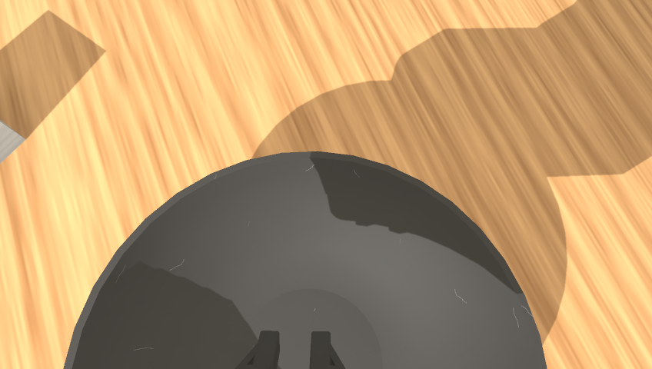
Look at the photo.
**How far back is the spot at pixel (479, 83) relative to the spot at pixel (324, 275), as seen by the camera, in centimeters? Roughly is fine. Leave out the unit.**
5

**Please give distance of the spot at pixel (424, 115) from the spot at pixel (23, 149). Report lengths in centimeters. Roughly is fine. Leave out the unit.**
23

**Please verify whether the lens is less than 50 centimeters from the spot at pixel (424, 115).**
yes

